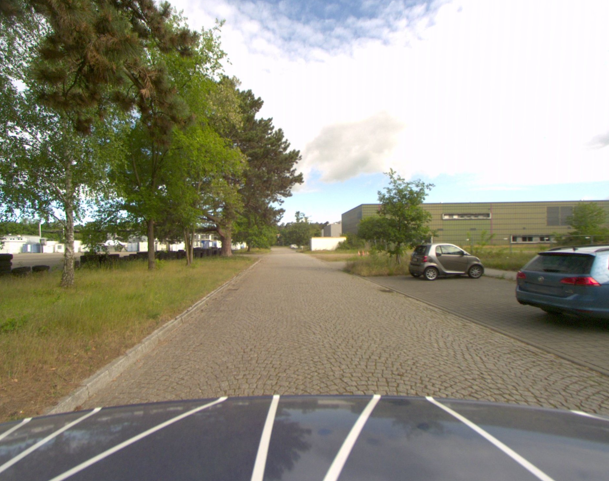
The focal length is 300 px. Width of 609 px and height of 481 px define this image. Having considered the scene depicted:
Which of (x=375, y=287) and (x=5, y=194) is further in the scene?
(x=375, y=287)

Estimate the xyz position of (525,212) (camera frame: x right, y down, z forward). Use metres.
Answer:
(48.99, -6.27, 72.03)

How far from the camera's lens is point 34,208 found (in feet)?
30.5

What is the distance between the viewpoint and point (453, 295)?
10229mm

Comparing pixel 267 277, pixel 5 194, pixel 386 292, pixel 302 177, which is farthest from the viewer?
pixel 302 177

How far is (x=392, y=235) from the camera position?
15.7 metres

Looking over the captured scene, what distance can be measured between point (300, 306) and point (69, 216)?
776cm

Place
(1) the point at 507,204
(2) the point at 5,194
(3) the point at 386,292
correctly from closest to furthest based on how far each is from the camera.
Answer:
(2) the point at 5,194, (3) the point at 386,292, (1) the point at 507,204

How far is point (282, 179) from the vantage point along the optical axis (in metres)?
24.9

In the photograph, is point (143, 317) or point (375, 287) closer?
point (143, 317)

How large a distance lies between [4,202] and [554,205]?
91.4 m

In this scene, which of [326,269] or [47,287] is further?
[326,269]

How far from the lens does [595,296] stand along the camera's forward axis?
5.49 m

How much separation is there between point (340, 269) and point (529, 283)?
14172 millimetres

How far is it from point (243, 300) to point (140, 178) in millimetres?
9603

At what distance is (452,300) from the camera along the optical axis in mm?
9361

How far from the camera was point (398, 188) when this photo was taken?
1730 cm

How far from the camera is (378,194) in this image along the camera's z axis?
16940mm

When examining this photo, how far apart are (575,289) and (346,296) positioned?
18.0ft

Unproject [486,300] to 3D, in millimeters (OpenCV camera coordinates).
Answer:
(5315, 1784, 9320)

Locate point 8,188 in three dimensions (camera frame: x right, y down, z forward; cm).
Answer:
(-901, -158, 825)

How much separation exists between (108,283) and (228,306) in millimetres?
4376

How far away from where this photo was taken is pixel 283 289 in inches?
434
